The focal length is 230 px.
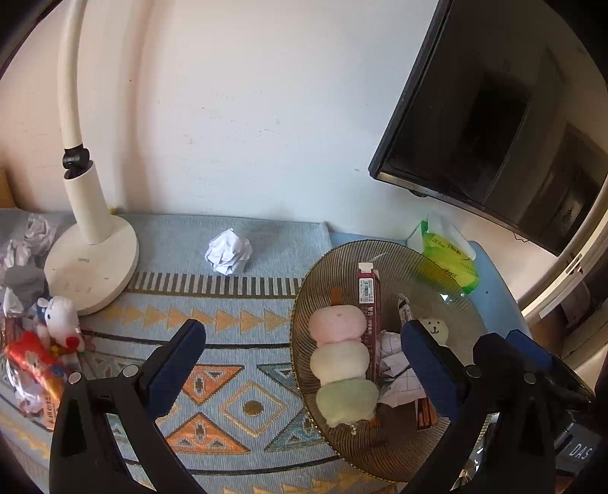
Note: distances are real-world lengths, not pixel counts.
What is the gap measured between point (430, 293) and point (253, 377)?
247 millimetres

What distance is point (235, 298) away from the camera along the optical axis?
246 mm

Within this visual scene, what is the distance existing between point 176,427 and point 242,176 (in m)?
0.284

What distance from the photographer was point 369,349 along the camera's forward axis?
7.75 inches

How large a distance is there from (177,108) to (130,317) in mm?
227

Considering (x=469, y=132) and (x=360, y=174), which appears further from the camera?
(x=360, y=174)

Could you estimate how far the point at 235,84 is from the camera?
18.8cm

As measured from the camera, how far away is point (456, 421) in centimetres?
4.5

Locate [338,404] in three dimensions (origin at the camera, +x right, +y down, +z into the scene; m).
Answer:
(0.027, 0.115, 0.152)

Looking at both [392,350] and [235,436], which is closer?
[235,436]

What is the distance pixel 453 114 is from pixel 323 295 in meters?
0.207

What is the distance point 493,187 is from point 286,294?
0.291 meters

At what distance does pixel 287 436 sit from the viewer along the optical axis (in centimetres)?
16.3

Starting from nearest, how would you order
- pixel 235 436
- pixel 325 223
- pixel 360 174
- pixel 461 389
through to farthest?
1. pixel 461 389
2. pixel 235 436
3. pixel 360 174
4. pixel 325 223

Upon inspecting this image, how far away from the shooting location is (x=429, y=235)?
0.343 meters

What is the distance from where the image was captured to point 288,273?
0.286 metres

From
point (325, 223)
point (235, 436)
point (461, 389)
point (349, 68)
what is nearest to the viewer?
point (461, 389)

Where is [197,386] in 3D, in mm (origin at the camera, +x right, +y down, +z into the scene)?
(-96, 121, 173)

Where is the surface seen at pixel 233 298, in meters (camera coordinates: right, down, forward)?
(-0.076, 0.049, 0.244)

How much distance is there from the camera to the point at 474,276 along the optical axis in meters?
0.312

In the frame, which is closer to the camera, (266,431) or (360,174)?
(266,431)

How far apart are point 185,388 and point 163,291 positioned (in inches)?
4.28

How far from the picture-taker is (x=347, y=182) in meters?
0.306
